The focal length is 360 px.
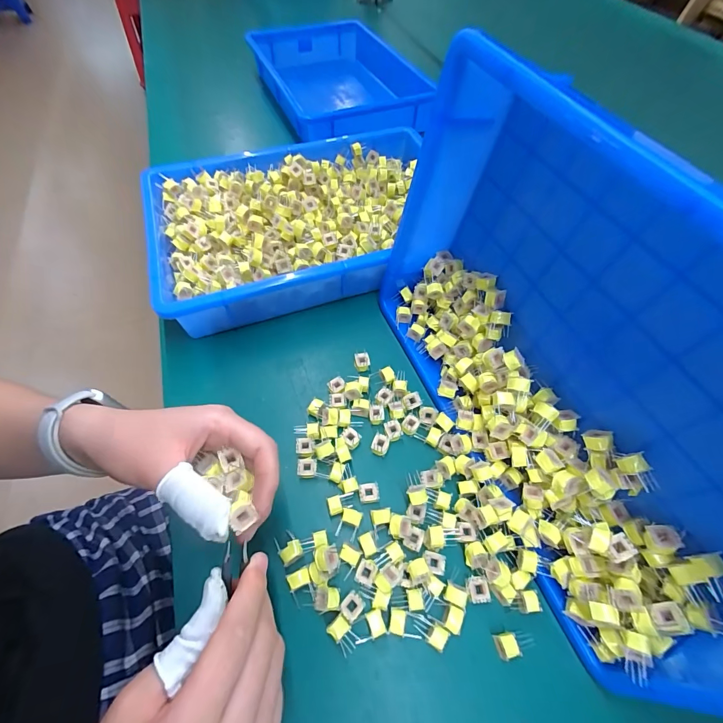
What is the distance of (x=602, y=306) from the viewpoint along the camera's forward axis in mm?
240

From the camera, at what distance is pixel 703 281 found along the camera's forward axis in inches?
7.28

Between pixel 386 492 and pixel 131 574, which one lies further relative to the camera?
pixel 131 574

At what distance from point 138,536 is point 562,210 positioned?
51.3 cm

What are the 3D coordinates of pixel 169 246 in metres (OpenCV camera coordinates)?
(-0.213, -0.129, 0.400)

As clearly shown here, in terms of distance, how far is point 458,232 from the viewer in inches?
13.53

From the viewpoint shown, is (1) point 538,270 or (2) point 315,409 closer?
(1) point 538,270

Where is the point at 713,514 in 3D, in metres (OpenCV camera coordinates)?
(0.205, 0.089, 0.209)

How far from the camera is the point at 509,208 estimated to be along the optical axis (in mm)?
294

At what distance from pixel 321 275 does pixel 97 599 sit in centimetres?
35.9

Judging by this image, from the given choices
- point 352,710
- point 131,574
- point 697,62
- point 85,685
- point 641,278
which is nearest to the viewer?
point 641,278

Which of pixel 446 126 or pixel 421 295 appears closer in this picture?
pixel 446 126

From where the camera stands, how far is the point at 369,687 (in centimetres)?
23.9

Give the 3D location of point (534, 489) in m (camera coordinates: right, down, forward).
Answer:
(0.133, 0.099, 0.276)

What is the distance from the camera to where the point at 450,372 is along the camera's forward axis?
0.34m

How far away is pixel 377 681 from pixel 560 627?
136mm

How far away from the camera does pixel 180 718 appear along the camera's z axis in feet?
0.49

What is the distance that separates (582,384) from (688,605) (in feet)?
0.47

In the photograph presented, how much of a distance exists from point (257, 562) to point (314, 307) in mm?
271

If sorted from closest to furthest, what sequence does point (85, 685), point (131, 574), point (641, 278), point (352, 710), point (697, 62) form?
point (641, 278)
point (352, 710)
point (85, 685)
point (131, 574)
point (697, 62)

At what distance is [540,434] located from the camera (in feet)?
0.89

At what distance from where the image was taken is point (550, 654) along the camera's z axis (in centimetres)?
25.1

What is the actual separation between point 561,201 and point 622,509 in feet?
0.72
